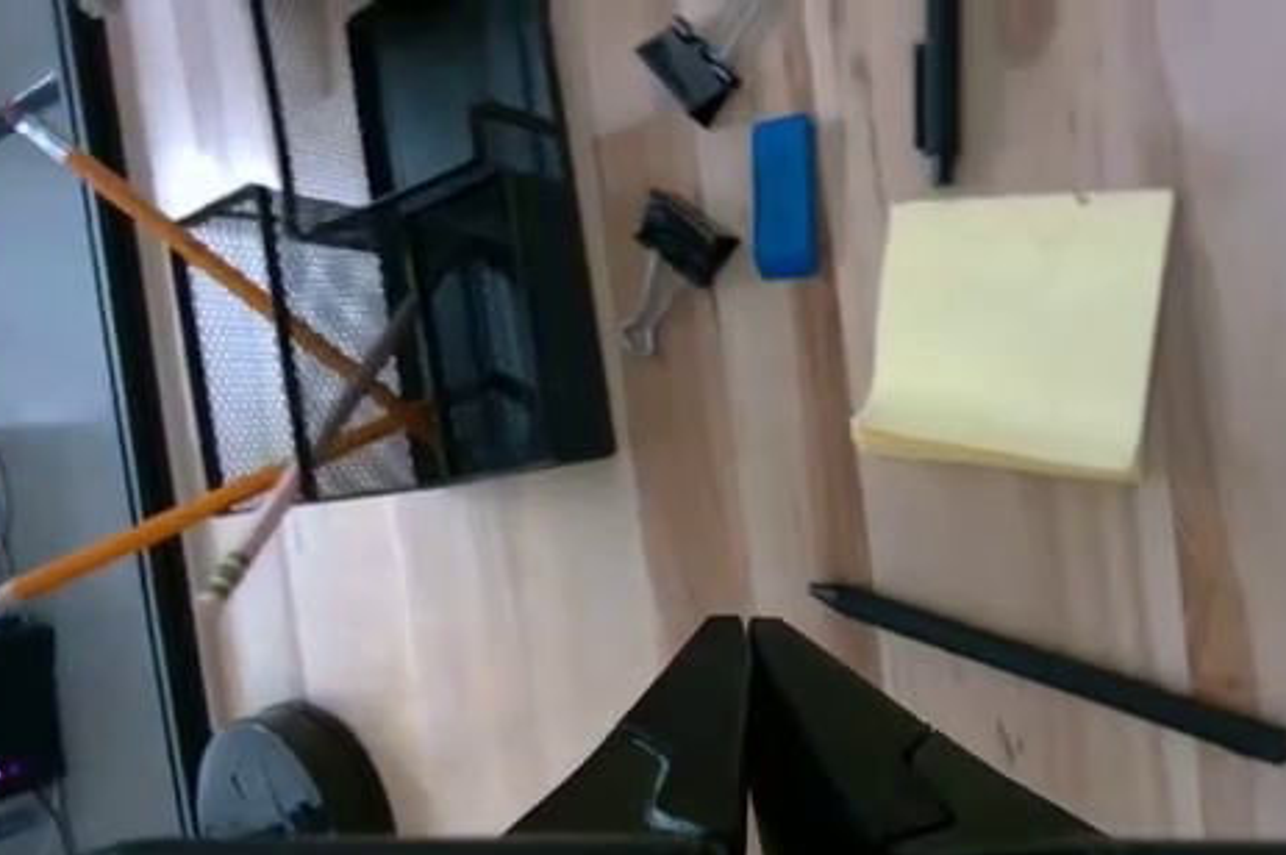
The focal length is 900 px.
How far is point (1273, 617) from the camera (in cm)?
23.1
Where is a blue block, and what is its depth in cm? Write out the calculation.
Pixel: (787, 190)
Edges: (787, 117), (787, 278)
Apparent size = 278 - 117 = 161 px
Physical size ≈ 5.0 cm
Distance = focal length * physical size / apparent size = 900 * 5.0 / 161 = 28.0 cm
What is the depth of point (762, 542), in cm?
31.0
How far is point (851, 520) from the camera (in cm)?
29.2
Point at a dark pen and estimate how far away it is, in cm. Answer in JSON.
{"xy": [1242, 734], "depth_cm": 23.3}
